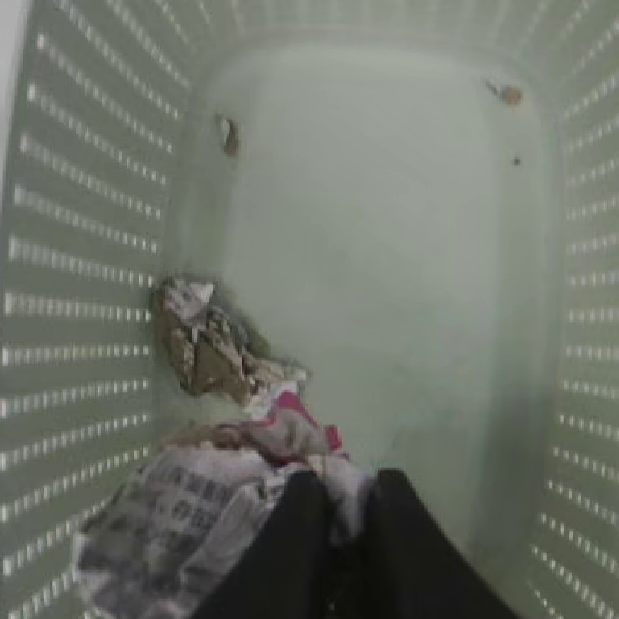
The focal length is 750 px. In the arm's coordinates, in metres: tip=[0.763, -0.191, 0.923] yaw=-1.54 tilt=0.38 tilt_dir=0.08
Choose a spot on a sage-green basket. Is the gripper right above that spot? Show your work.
Sage-green basket: at (500, 282)
Where the gripper would land: (341, 494)
Gap right in the picture ≈ 0.052 m
Gap up in the picture ≈ 0.037 m
Picture right, in the arm's axes = (cos(yaw), sin(yaw)) = (cos(-1.54), sin(-1.54)) = (0.031, -1.000)
Picture up, in the arm's axes = (-sin(yaw), cos(yaw)) = (1.000, 0.031)
Move = gap right * picture right + gap up * picture up = 0.052 * (0.031, -1.000) + 0.037 * (1.000, 0.031) = (0.039, -0.051) m
New position = tip + move = (0.763, -0.191) + (0.039, -0.051) = (0.802, -0.242) m
Length of the move = sqrt(0.039^2 + (-0.051)^2) = 0.064 m
Lined up (within 0.02 m)? 0.064 >= 0.02, so no
